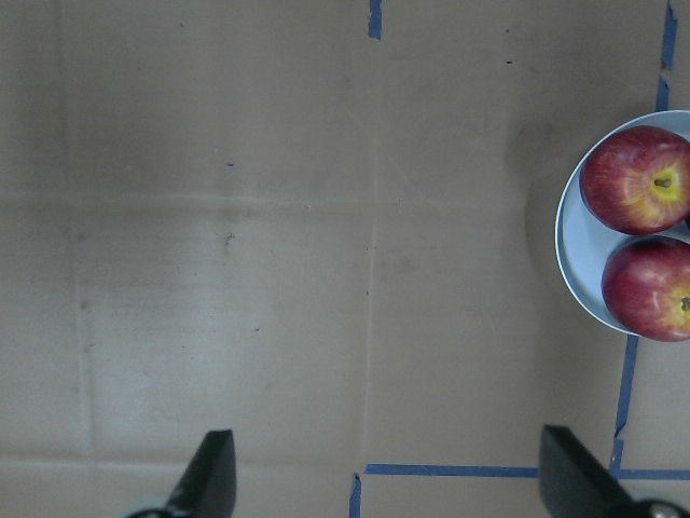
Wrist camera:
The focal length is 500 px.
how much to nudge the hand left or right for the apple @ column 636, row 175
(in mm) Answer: right by 185
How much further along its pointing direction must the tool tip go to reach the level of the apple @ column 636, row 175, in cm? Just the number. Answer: 19.6
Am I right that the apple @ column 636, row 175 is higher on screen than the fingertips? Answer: yes
